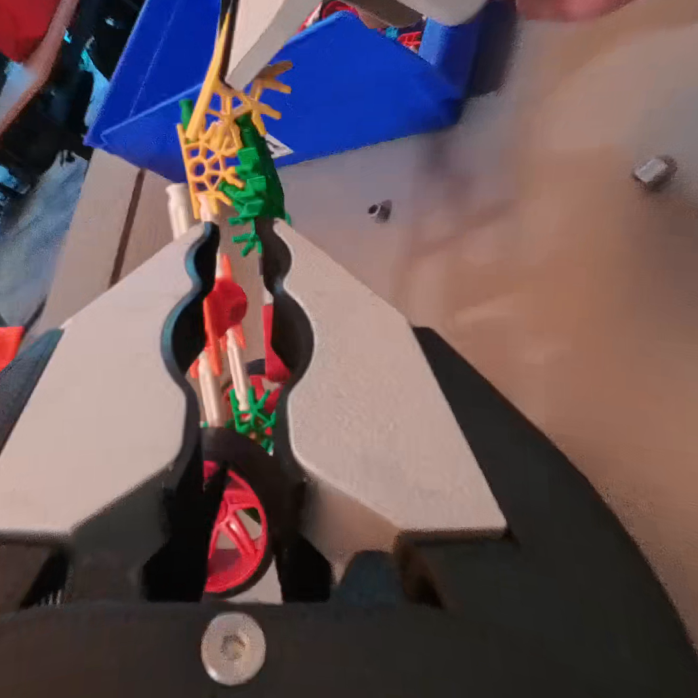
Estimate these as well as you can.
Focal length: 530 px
**Check which of point [540, 254] and point [44, 383] is farther from the camera.**
Point [540, 254] is further.

**How much farther than point [653, 643] is point [117, 274] from the camera?**
Just about 17 in.

**From this vantage point, how far off is point [697, 367]?**
About 8 in.

**Checking: how far is point [44, 30] from my camera right now?**
Roughly 77 in from the viewpoint.

**From the camera, how far is point [170, 280]?**
The depth is 4 in.

